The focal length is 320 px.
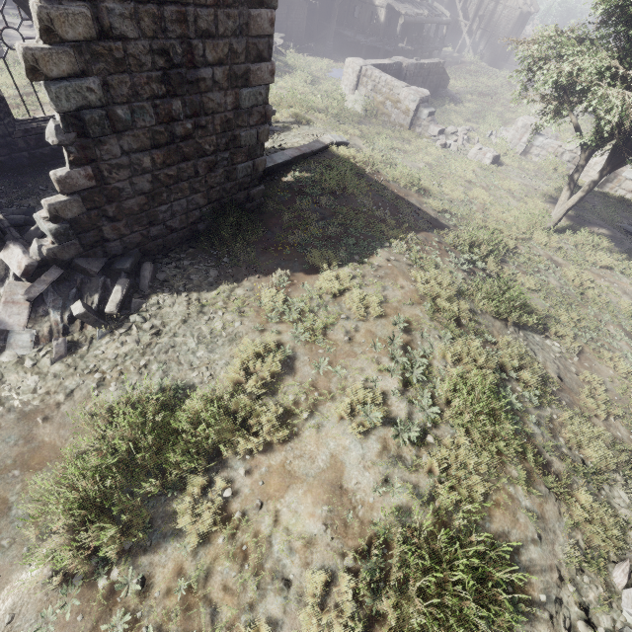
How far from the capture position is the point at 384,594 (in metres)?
3.60

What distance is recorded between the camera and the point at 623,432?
638 centimetres

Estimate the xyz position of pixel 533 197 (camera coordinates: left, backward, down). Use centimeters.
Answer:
(-1010, -1466, -552)

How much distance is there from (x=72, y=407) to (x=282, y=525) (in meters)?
3.80

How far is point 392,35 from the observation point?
3428cm

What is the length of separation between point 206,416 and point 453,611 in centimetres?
385

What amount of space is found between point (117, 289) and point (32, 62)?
3.65 m

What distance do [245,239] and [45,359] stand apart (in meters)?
4.87

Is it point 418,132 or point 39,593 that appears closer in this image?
point 39,593

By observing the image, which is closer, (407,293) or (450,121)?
(407,293)

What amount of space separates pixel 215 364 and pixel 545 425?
600cm

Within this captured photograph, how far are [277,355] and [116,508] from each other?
2995 millimetres

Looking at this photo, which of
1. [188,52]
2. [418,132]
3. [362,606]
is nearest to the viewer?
[362,606]

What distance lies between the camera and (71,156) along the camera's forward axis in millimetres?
5160

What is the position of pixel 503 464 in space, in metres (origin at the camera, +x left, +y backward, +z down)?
(-2.68, -4.52, 2.13)

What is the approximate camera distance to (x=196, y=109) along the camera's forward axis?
246 inches

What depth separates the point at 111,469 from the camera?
14.6 ft

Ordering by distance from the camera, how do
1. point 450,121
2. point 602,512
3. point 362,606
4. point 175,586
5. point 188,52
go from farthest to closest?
point 450,121 > point 188,52 > point 602,512 > point 175,586 > point 362,606

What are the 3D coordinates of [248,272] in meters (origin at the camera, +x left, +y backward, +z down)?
(1.63, -7.62, -1.06)

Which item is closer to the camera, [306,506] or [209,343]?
[306,506]

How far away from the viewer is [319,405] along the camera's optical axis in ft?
17.4

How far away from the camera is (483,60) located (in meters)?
46.8

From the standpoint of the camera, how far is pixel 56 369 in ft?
17.8
